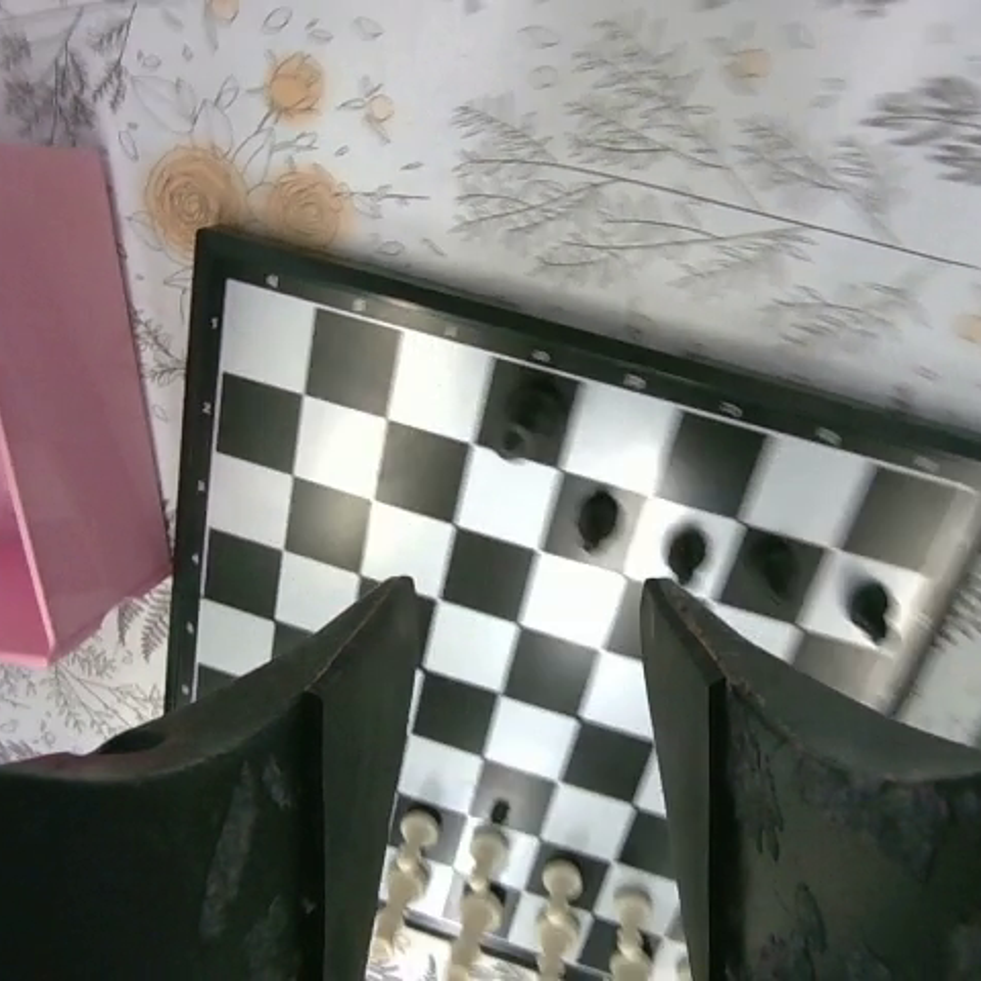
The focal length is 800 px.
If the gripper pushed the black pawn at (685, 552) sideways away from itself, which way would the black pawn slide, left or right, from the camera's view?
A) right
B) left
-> A) right
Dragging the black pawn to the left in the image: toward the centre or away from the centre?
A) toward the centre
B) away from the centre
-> A) toward the centre
